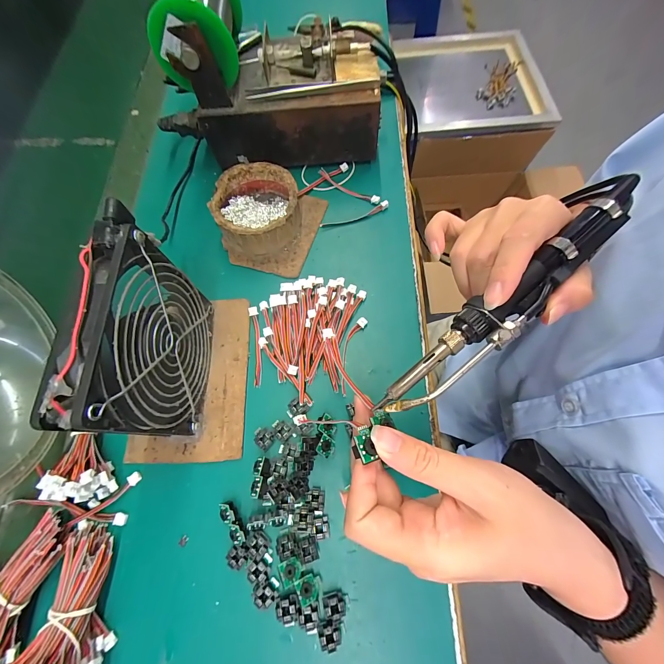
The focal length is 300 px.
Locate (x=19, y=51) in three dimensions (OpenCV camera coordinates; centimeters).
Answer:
(-70.8, -63.7, 69.2)

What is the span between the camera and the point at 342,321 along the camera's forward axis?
281 millimetres

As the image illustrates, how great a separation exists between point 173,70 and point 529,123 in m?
1.00

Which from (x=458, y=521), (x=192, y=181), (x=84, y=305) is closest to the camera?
(x=458, y=521)

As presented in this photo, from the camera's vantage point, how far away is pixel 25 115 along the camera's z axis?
78.8 cm

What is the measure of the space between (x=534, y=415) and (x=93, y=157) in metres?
0.58

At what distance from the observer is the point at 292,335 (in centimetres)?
27.6

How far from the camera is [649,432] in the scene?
17.3cm

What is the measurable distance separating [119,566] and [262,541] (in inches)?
4.25

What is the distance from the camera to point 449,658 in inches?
8.04

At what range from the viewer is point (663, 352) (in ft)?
0.58

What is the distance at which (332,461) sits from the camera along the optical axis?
245 mm

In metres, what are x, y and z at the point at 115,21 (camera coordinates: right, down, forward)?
(-0.408, -0.584, 0.573)

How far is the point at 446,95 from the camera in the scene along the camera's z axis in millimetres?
970

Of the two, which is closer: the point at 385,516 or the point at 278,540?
the point at 385,516

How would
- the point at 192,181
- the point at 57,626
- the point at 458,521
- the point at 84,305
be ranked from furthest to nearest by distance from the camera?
the point at 192,181
the point at 57,626
the point at 84,305
the point at 458,521

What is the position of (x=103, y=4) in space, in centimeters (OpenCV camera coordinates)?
(-41.3, -59.3, 55.2)

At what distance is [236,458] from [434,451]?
166 millimetres

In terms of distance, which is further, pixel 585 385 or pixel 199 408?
pixel 199 408

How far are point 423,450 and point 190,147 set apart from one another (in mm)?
416

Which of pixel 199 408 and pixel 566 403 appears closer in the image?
pixel 566 403

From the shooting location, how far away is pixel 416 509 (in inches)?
5.90

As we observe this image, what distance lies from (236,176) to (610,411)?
14.18 inches
